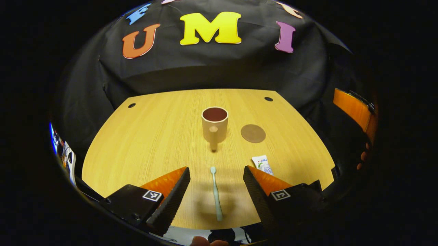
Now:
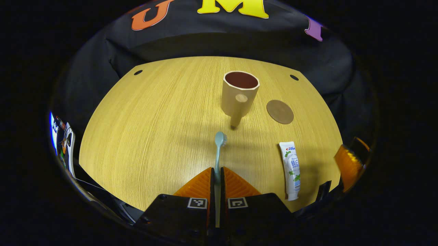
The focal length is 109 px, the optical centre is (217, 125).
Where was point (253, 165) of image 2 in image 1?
[232, 177]
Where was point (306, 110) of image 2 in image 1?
[279, 126]
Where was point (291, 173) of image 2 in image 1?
hidden
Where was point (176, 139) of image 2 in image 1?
[171, 162]
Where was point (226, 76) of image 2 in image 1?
[203, 112]
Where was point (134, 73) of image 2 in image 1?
[128, 106]
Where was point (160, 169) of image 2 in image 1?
hidden
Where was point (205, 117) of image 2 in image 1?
[192, 144]
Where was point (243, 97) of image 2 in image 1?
[214, 128]
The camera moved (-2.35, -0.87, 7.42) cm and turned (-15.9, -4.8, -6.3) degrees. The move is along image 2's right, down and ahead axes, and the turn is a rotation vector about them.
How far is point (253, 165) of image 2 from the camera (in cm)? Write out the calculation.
Match in image 1: (232, 177)
Lens distortion: too large to triangulate
Estimated depth ≈ 18.8 cm
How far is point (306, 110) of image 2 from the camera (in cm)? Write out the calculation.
Match in image 1: (279, 126)
Lens distortion: too large to triangulate
Estimated depth ≈ 27.5 cm
